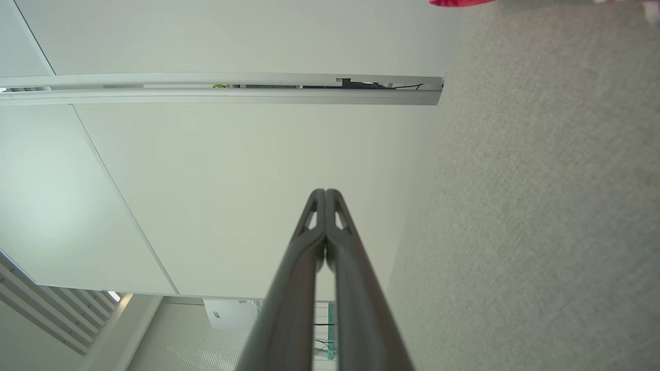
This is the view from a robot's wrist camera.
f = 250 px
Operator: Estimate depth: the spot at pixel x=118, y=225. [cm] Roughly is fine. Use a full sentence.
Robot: Relative to the camera, the spot at pixel x=118, y=225 sits at a depth of 98 cm.
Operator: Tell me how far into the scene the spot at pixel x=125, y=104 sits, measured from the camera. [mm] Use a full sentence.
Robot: The distance between the lens and the spot at pixel x=125, y=104 is 687 mm.
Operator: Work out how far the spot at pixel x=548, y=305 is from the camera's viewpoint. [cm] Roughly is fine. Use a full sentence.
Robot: The distance between the lens and the spot at pixel x=548, y=305 is 15 cm.
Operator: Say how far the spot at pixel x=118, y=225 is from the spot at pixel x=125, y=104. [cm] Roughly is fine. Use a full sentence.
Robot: Taking depth into account, the spot at pixel x=118, y=225 and the spot at pixel x=125, y=104 are 56 cm apart.
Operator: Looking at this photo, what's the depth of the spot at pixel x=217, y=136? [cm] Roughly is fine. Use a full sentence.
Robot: In this image, the depth of the spot at pixel x=217, y=136 is roughly 74 cm.
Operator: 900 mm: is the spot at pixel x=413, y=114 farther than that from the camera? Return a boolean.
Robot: False
